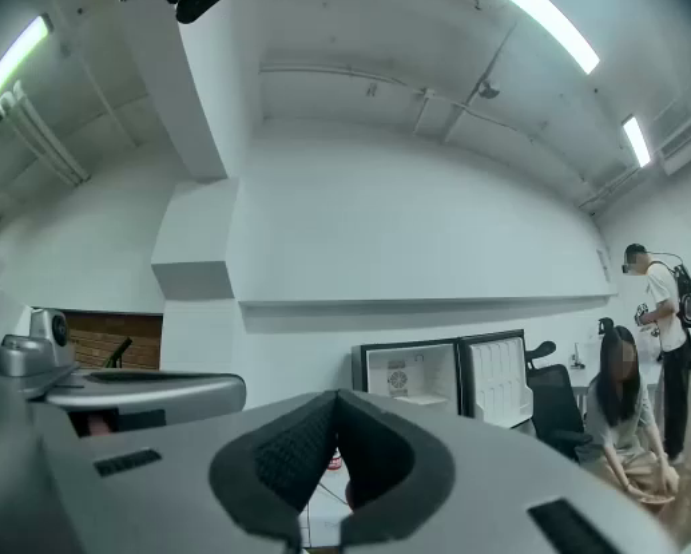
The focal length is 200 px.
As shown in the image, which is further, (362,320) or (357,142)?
(357,142)

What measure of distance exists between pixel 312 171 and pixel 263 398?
140.9 centimetres

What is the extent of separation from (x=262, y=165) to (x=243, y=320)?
41.03 inches

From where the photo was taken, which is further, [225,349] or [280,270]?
[280,270]

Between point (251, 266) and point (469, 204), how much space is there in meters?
1.63

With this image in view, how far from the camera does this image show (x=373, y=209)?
1243 millimetres

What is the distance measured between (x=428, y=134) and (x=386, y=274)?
159.9 centimetres

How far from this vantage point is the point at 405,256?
1153mm

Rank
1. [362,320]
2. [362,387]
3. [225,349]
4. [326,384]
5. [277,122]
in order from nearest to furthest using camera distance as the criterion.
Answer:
[362,387]
[225,349]
[326,384]
[362,320]
[277,122]

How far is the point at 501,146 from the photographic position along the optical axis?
1.69m

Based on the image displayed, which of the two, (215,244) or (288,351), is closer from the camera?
(215,244)

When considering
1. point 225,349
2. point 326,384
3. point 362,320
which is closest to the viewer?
point 225,349

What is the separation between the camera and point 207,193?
35.34 inches

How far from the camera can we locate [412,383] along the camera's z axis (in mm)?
874

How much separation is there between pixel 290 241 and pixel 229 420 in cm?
107.6

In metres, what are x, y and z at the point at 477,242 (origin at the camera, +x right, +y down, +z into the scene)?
(0.945, -0.256, 1.305)

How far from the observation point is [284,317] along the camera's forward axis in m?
1.06

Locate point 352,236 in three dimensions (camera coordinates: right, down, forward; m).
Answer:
(0.038, -0.233, 1.144)

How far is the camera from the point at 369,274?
107.2cm

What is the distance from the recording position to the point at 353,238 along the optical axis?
113.9 cm

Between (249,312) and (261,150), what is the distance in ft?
3.84

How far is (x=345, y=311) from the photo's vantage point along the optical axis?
113.7 cm

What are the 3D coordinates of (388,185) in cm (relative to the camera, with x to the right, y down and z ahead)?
(29.9, -64.2, 134.9)
